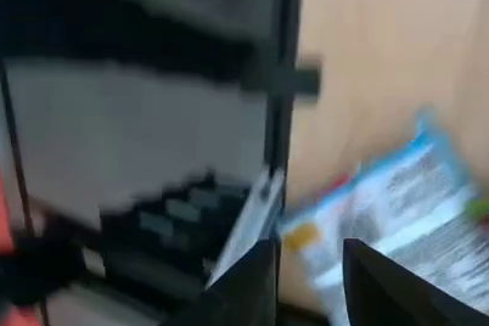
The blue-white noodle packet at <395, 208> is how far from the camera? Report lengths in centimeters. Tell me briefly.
Maybe 21.8 cm.

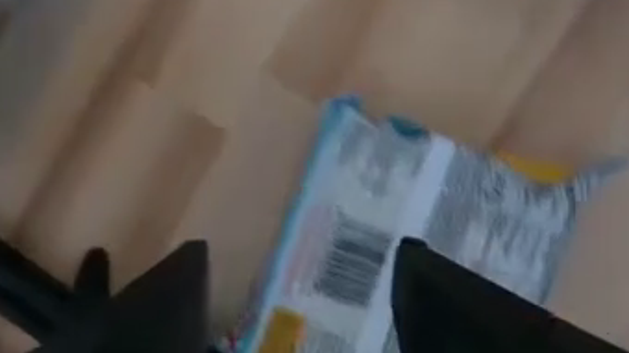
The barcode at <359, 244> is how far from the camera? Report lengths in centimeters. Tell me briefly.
Maybe 21.9 cm.

